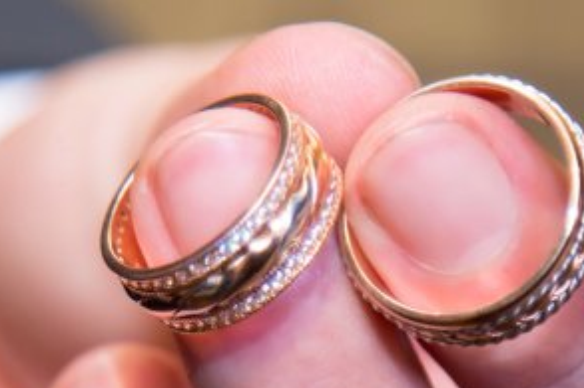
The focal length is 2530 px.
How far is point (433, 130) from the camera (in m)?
0.202
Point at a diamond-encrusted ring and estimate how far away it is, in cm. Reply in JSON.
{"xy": [547, 275], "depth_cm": 19.7}
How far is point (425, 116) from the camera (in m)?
0.203
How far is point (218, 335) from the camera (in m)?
0.207
